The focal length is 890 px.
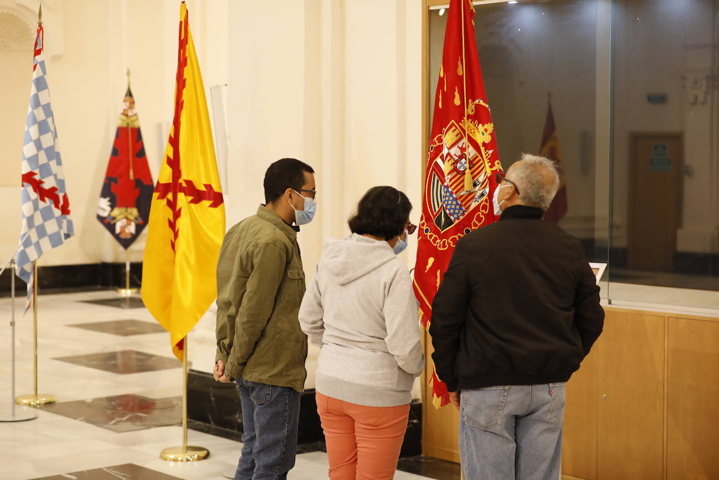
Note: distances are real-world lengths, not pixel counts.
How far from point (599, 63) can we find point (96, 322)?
7367 mm

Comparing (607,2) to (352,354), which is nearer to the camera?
(352,354)

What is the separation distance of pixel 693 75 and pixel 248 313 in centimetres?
263

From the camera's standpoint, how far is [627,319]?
433 cm

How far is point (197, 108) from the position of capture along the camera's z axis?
4.84 m

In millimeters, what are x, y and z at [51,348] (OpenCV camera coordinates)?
(-3036, 1069, 8742)

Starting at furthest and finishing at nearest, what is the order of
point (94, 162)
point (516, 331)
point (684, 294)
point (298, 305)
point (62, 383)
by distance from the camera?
point (94, 162)
point (62, 383)
point (684, 294)
point (298, 305)
point (516, 331)

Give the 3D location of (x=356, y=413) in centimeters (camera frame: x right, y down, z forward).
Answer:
(-1, 57, 294)

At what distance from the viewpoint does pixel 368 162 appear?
522cm

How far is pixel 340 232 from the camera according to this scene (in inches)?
213

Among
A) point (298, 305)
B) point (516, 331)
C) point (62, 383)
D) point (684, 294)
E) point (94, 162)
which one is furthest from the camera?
point (94, 162)

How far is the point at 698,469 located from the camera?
4.14 m

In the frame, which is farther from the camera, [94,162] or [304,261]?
[94,162]

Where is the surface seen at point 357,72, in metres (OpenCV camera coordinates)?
(-0.01, -1.00, 5.28)

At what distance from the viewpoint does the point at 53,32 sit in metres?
13.2

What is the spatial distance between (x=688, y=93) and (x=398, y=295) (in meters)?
2.46

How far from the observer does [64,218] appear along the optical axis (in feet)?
21.1

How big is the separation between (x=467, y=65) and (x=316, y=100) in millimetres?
1597

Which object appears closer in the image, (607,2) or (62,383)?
(607,2)

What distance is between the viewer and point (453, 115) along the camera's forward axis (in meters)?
3.92

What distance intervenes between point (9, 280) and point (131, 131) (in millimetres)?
2791

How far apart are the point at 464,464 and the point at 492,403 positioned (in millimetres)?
253

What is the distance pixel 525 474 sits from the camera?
279 cm
